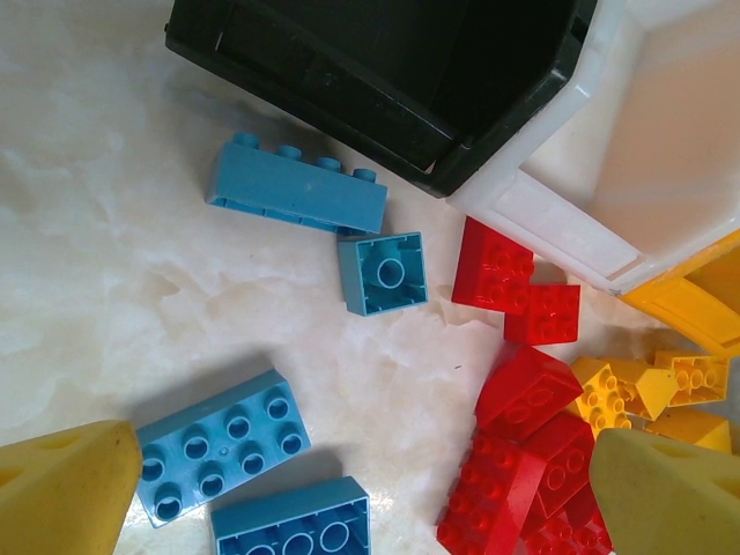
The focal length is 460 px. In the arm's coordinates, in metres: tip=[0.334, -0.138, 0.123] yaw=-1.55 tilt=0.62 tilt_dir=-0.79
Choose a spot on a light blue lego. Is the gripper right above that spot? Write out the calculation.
Light blue lego: at (209, 448)
Spot straight below the gripper: (245, 351)
Error right in the picture ~ -0.019 m
Error up in the picture ~ -0.031 m
Picture right, in the arm's axes = (cos(yaw), sin(yaw)) = (cos(-1.55), sin(-1.55)) = (0.021, -1.000)
Picture up, in the arm's axes = (-sin(yaw), cos(yaw)) = (1.000, 0.021)
Move = error right * picture right + error up * picture up = -0.019 * (0.021, -1.000) + (-0.031) * (1.000, 0.021) = (-0.031, 0.018) m
New position = tip + move = (0.334, -0.138) + (-0.031, 0.018) = (0.303, -0.120) m
Distance to move = sqrt((-0.031)**2 + 0.018**2) = 0.036 m
Lined up (within 0.02 m)? 0.036 >= 0.02, so no
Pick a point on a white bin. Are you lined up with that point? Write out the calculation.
White bin: at (630, 190)
Spot straight below the gripper: (245, 351)
Error right in the picture ~ 0.204 m
Error up in the picture ~ 0.079 m
Picture right, in the arm's axes = (cos(yaw), sin(yaw)) = (cos(-1.55), sin(-1.55)) = (0.021, -1.000)
Picture up, in the arm's axes = (-sin(yaw), cos(yaw)) = (1.000, 0.021)
Move = error right * picture right + error up * picture up = 0.204 * (0.021, -1.000) + 0.079 * (1.000, 0.021) = (0.083, -0.202) m
New position = tip + move = (0.334, -0.138) + (0.083, -0.202) = (0.417, -0.340) m
Distance to move = sqrt(0.083**2 + (-0.202)**2) = 0.218 m
Lined up (within 0.02 m)? 0.218 >= 0.02, so no
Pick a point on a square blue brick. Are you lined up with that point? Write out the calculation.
Square blue brick: at (384, 280)
Spot straight below the gripper: (245, 351)
Error right in the picture ~ 0.056 m
Error up in the picture ~ 0.030 m
Picture right, in the arm's axes = (cos(yaw), sin(yaw)) = (cos(-1.55), sin(-1.55)) = (0.021, -1.000)
Picture up, in the arm's axes = (-sin(yaw), cos(yaw)) = (1.000, 0.021)
Move = error right * picture right + error up * picture up = 0.056 * (0.021, -1.000) + 0.030 * (1.000, 0.021) = (0.031, -0.055) m
New position = tip + move = (0.334, -0.138) + (0.031, -0.055) = (0.365, -0.193) m
Distance to move = sqrt(0.031**2 + (-0.055)**2) = 0.063 m
Lined up (within 0.02 m)? 0.063 >= 0.02, so no
